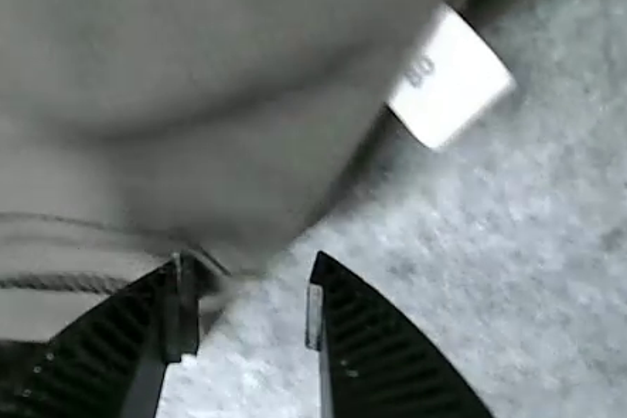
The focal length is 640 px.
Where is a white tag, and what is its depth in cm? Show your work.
Location: (449, 75)
Endpoints: (418, 55), (475, 118)
Apparent span = sqrt((475 - 418)^2 + (118 - 55)^2) = 85 px
Actual span: about 1.6 cm
Depth = focal length * actual span / apparent span = 640 * 1.6 / 85 = 12.0 cm
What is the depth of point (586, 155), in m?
0.13
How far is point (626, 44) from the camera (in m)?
0.12
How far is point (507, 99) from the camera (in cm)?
12.4
